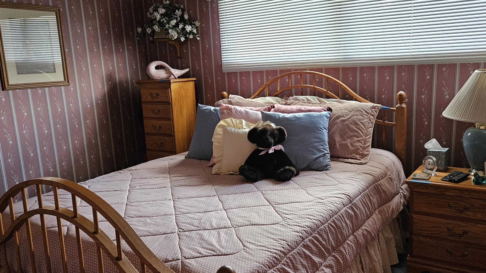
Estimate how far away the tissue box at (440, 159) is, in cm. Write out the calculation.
Edges: (443, 148), (443, 171)
Actual size ≈ 15.5 cm
Size in pixels = 171 − 148 = 23 px
Focal length ≈ 410 px
Distance from the camera = focal length × actual size / size in pixels = 410 × 15.5 / 23 = 276.3 cm
